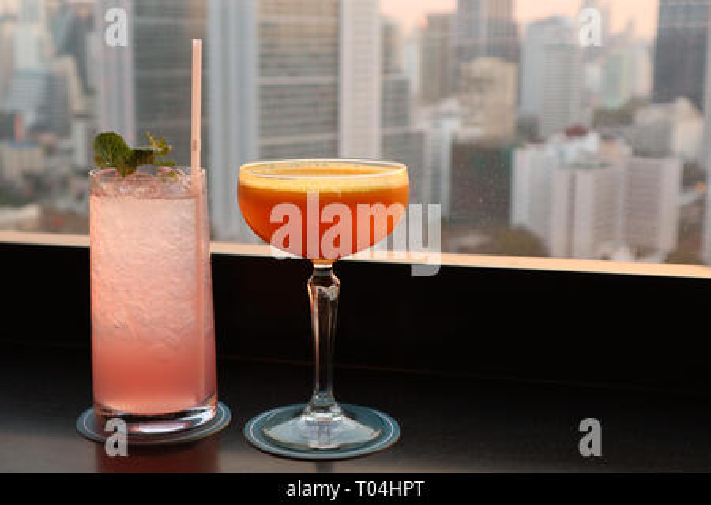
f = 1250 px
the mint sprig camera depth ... 702 mm
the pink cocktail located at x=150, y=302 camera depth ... 702 mm
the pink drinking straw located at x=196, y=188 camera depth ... 711 mm
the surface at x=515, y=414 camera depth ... 759 mm
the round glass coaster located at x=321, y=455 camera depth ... 696 mm
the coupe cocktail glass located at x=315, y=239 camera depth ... 696 mm
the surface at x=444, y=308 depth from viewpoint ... 825 mm
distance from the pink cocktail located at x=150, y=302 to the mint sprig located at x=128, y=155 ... 84 mm
